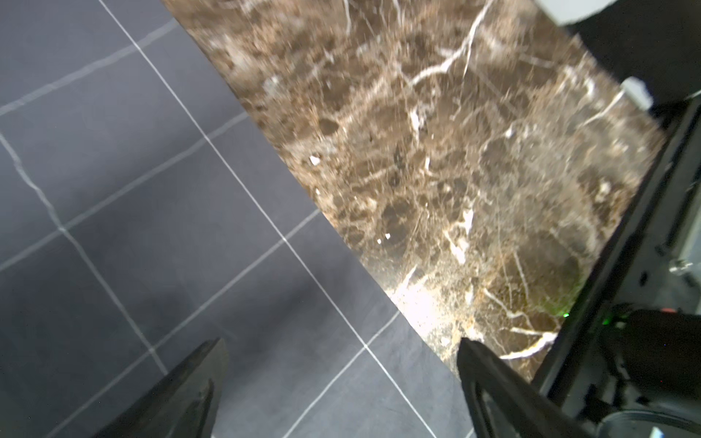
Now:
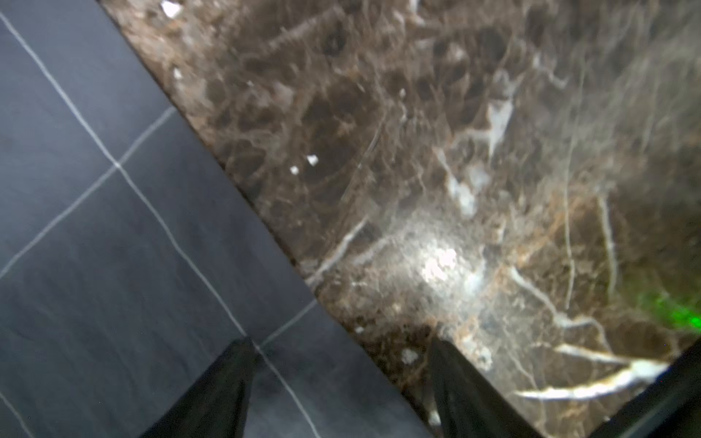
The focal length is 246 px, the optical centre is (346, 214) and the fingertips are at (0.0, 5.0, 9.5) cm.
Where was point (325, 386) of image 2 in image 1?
[406, 363]
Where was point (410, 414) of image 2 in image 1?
[450, 375]
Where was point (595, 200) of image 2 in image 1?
[512, 254]
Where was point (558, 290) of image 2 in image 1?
[506, 299]
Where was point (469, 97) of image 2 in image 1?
[454, 207]
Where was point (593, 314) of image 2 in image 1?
[522, 310]
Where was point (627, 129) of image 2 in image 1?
[518, 223]
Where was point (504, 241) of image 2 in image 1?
[479, 275]
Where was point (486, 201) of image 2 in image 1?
[468, 255]
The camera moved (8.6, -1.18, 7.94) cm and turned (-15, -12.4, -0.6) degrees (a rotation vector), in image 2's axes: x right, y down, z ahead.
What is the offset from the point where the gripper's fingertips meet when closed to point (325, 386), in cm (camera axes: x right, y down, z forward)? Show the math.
In image 1: (406, 363)
Lens distortion: small
Without the rotation = (406, 363) rotated by (15, 12.4, 0.6) degrees = (455, 294)
Shift in x = 455 - 325 = 130 px
Pixels from centre = 455 - 346 = 109 px
Depth = (focal length * move right - pixels from centre * move ahead) / shift = (246 * 8.6 - 109 * 7.94) / 130 = (2115.6 - 865.46) / 130 = 1250.14 / 130 = 9.6 cm
Right of the camera ≈ -0.8 cm
Down from the camera ≈ 6.3 cm
From the fingertips = (right, down, depth) - fingertips = (-0.8, 6.3, 9.6) - (0.0, 5.0, 9.5) = (-0.8, 1.3, 0.1) cm
Would the fingertips close on that exact spot? maybe
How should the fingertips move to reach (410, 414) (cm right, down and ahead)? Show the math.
In image 1: (450, 375)
Lens distortion: small
Without the rotation = (450, 375) rotated by (15, 12.4, 0.6) degrees = (500, 308)
Shift in y = 308 - 414 = -106 px
Pixels from centre = 308 - 214 = 94 px
Depth = (focal length * move down - pixels from centre * move ahead) / shift = (246 * (-1.18) - 94 * 7.94) / (-106) = (-290.28 - 746.36) / (-106) = -1036.64 / (-106) = 9.8 cm
Right of the camera ≈ 2.6 cm
Down from the camera ≈ 7.5 cm
From the fingertips = (right, down, depth) - fingertips = (2.6, 7.5, 9.8) - (0.0, 5.0, 9.5) = (2.6, 2.5, 0.3) cm
Would the fingertips close on that exact spot? no
